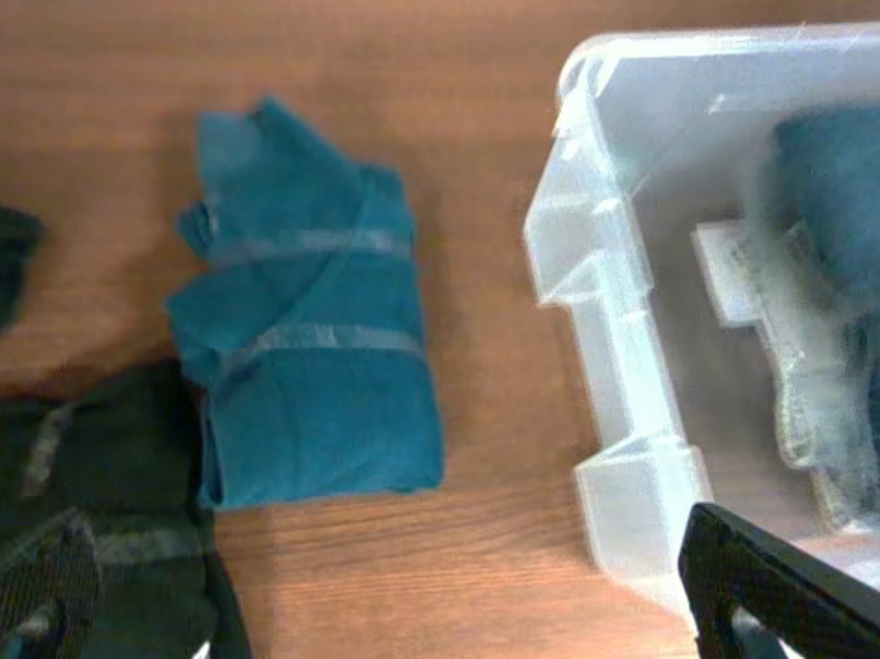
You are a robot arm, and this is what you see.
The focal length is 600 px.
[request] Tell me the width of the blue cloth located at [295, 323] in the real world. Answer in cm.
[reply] It's about 13 centimetres across.
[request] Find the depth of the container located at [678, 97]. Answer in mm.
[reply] About 318 millimetres.
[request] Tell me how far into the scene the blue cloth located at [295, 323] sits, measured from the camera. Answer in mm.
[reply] Somewhere near 303 millimetres.
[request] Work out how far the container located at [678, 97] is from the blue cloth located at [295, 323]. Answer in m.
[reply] 0.23 metres or so.
